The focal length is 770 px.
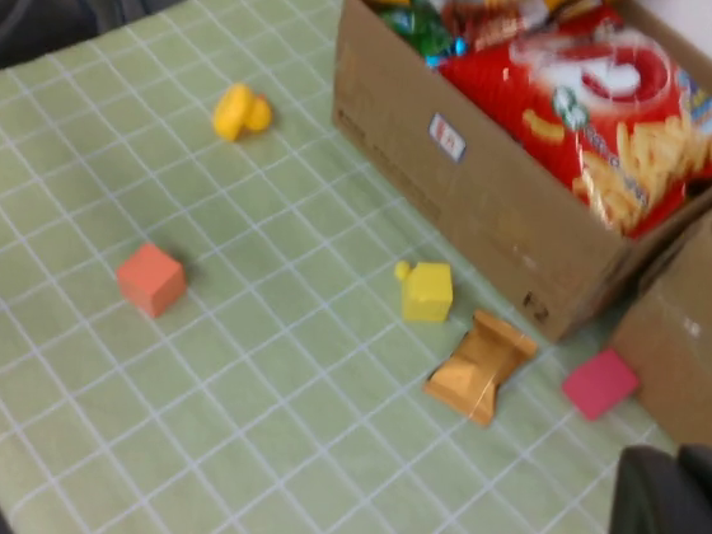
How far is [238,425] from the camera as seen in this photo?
0.572 meters

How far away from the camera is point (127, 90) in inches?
29.24

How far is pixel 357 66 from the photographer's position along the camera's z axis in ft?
2.124

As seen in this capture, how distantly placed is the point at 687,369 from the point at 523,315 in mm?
143

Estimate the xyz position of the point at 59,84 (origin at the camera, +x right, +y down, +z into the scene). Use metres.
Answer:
(-0.276, -0.169, 0.734)

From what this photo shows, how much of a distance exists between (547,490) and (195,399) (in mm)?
275

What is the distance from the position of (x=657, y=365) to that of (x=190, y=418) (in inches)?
13.92

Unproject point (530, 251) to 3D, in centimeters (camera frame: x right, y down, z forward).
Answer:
(13.5, -1.2, 59.5)

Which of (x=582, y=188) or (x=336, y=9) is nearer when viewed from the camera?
(x=582, y=188)

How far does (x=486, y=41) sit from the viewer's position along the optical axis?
0.612 meters

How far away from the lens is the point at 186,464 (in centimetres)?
55.1

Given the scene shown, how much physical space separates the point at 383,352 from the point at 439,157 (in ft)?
0.539

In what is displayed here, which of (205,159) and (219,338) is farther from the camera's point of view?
(205,159)

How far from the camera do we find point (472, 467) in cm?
58.1

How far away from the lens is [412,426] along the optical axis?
1.939 ft

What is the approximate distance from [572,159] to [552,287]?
105 millimetres

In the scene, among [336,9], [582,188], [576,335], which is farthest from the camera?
[336,9]

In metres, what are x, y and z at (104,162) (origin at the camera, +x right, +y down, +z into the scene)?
(-0.221, -0.092, 0.690)

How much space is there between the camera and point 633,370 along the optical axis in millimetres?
608

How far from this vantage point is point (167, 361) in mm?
593

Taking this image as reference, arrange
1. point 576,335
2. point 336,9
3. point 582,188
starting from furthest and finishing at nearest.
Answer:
point 336,9 → point 576,335 → point 582,188

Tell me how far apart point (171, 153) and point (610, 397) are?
432 mm
